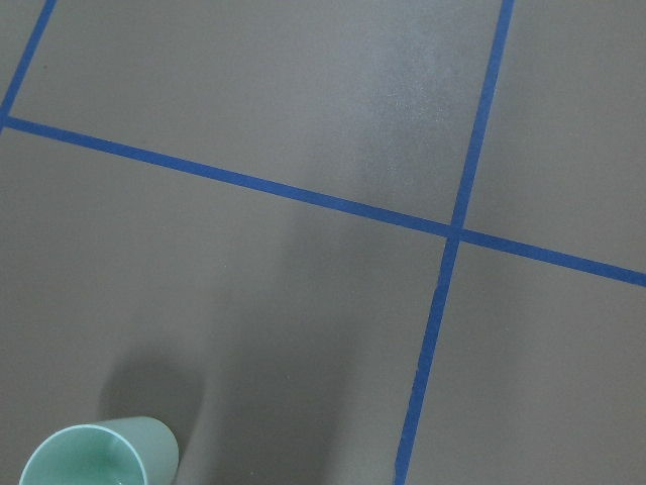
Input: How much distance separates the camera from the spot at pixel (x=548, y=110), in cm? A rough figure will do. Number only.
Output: 38
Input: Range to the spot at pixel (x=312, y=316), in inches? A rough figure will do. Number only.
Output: 14
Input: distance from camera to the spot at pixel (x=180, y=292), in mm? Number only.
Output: 372
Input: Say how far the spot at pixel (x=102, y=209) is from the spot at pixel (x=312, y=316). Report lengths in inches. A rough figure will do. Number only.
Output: 8
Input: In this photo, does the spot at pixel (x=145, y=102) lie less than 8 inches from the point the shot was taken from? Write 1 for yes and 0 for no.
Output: 0
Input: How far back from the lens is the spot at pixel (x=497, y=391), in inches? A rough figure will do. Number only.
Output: 14
